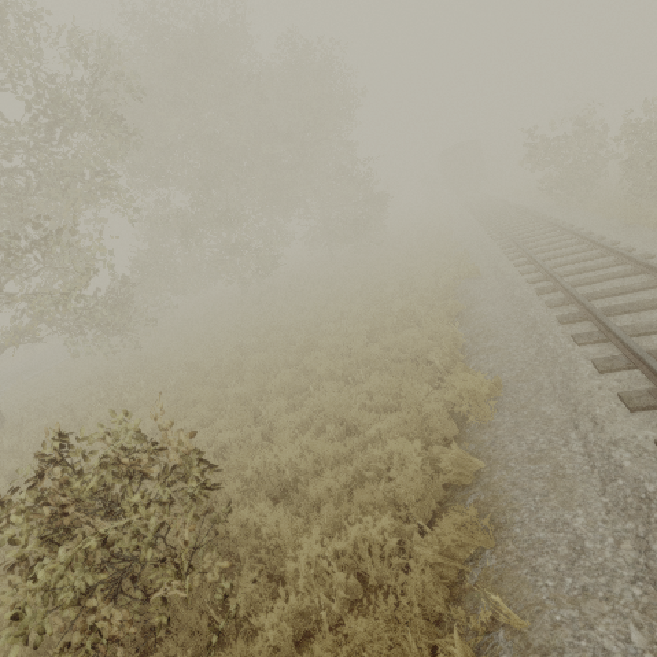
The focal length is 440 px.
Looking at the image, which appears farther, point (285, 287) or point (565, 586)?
point (285, 287)

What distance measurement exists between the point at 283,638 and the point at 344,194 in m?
23.3

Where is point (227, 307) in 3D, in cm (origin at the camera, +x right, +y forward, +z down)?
(-558, 2352, -111)

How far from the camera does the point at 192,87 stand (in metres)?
17.8

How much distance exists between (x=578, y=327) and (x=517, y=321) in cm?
150

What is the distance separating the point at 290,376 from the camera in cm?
975

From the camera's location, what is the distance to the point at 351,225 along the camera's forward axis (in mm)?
24714

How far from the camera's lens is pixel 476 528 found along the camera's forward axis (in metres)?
4.60

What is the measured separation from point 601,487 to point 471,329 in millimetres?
5548

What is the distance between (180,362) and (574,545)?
13.1m

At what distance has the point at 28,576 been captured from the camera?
3348mm

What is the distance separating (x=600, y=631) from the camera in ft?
10.3

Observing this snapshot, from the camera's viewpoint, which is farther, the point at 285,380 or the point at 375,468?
the point at 285,380

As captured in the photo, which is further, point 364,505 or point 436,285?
point 436,285

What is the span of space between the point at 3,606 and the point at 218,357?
34.2ft

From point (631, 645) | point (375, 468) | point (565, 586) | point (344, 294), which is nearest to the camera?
point (631, 645)

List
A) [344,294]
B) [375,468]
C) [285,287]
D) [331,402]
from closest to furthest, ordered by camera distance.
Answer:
[375,468] < [331,402] < [344,294] < [285,287]

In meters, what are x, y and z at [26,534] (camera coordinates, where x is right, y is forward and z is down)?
(-2.71, 3.72, 1.84)

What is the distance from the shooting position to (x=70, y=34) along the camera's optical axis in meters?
11.0

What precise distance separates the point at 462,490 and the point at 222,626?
3.04 metres

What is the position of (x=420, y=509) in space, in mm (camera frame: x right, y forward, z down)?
(1063, 5209, 2134)

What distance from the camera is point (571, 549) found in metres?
3.82

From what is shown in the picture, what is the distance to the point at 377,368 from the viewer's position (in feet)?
31.9
